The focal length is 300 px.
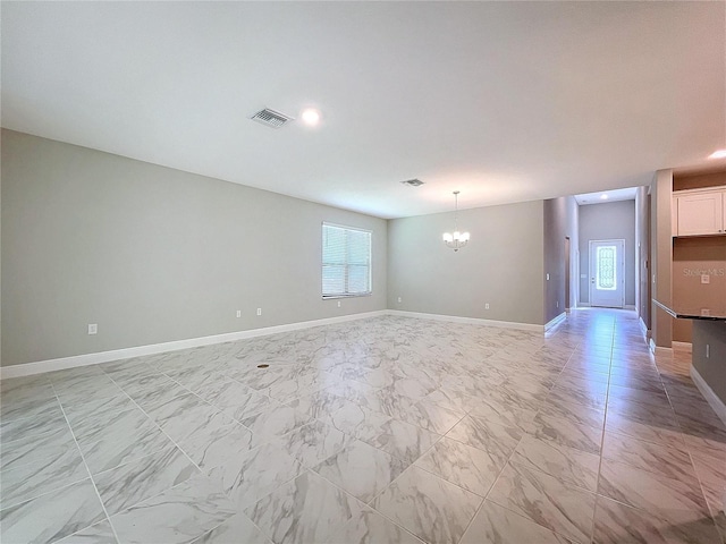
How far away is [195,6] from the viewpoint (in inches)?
69.9

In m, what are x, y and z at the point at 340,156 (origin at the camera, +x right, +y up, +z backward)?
(-0.30, 1.56, -4.04)

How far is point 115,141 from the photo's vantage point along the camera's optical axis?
3.64 metres

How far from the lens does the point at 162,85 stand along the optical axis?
2.54 metres

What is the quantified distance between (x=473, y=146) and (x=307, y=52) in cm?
233

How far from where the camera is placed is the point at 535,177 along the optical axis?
15.8 ft

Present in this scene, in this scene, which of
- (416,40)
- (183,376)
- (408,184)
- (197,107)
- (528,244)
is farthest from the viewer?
(528,244)

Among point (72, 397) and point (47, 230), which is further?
point (47, 230)

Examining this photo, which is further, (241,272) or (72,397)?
(241,272)

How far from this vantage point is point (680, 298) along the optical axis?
4812 mm

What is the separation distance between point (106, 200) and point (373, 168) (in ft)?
12.1

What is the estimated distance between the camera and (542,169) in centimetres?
446

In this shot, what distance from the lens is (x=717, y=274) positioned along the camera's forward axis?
456 cm

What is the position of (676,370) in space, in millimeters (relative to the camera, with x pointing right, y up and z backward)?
(3893, -1218, -3715)

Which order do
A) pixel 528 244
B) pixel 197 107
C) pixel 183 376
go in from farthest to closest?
pixel 528 244 → pixel 183 376 → pixel 197 107

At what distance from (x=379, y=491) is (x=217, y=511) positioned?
33.1 inches

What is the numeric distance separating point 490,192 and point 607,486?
16.5 ft

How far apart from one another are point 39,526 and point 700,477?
11.7 feet

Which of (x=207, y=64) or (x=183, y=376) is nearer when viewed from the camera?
(x=207, y=64)

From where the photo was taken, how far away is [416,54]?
2.15 m

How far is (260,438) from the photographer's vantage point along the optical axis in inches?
86.4

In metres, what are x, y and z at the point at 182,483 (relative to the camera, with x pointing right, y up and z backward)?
(-1.04, -1.22, -1.72)

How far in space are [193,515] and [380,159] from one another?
156 inches
